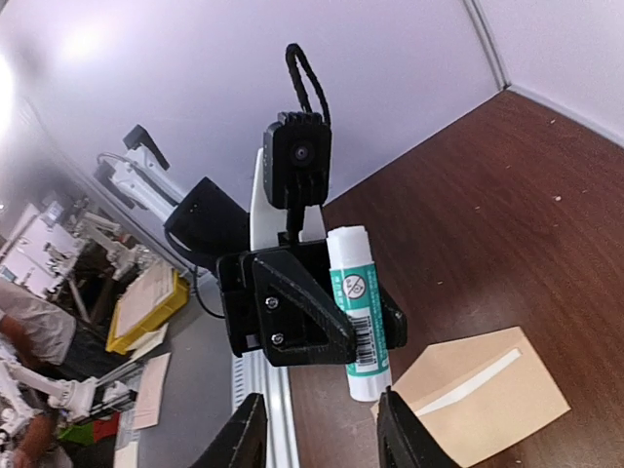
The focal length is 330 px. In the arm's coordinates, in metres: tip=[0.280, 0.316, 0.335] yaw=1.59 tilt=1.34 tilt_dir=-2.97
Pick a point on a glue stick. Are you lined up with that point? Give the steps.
Glue stick: pixel (354, 273)
Going straight down, the gripper lands: below the picture
Error right in the picture ~ 0.013 m
Error up in the picture ~ 0.056 m
Picture right, in the arm's axes = (cos(yaw), sin(yaw)) = (cos(1.59), sin(1.59)) = (-0.019, 1.000)
Picture up, in the arm's axes = (-sin(yaw), cos(yaw)) = (-1.000, -0.019)
Move = error right * picture right + error up * picture up = 0.013 * (-0.019, 1.000) + 0.056 * (-1.000, -0.019) = (-0.056, 0.012) m
Target = tip + move = (0.280, 0.316) + (-0.056, 0.012) = (0.224, 0.328) m
Distance to move = sqrt((-0.056)**2 + 0.012**2) = 0.057 m
Lined up (within 0.02 m)? 0.057 >= 0.02, so no
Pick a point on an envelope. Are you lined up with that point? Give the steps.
Envelope: pixel (482, 392)
Going straight down, the gripper lands: below the picture
Error right in the picture ~ 0.021 m
Error up in the picture ~ 0.096 m
Picture right, in the arm's axes = (cos(yaw), sin(yaw)) = (cos(1.59), sin(1.59)) = (-0.019, 1.000)
Picture up, in the arm's axes = (-sin(yaw), cos(yaw)) = (-1.000, -0.019)
Move = error right * picture right + error up * picture up = 0.021 * (-0.019, 1.000) + 0.096 * (-1.000, -0.019) = (-0.096, 0.019) m
Target = tip + move = (0.280, 0.316) + (-0.096, 0.019) = (0.184, 0.335) m
Distance to move = sqrt((-0.096)**2 + 0.019**2) = 0.098 m
Lined up (within 0.02 m)? 0.098 >= 0.02, so no
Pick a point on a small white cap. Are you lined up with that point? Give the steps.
Small white cap: pixel (347, 243)
Going straight down, the gripper lands: below the picture
Error right in the picture ~ 0.015 m
Error up in the picture ~ 0.066 m
Picture right, in the arm's axes = (cos(yaw), sin(yaw)) = (cos(1.59), sin(1.59)) = (-0.019, 1.000)
Picture up, in the arm's axes = (-sin(yaw), cos(yaw)) = (-1.000, -0.019)
Move = error right * picture right + error up * picture up = 0.015 * (-0.019, 1.000) + 0.066 * (-1.000, -0.019) = (-0.066, 0.014) m
Target = tip + move = (0.280, 0.316) + (-0.066, 0.014) = (0.214, 0.330) m
Distance to move = sqrt((-0.066)**2 + 0.014**2) = 0.067 m
Lined up (within 0.02 m)? 0.067 >= 0.02, so no
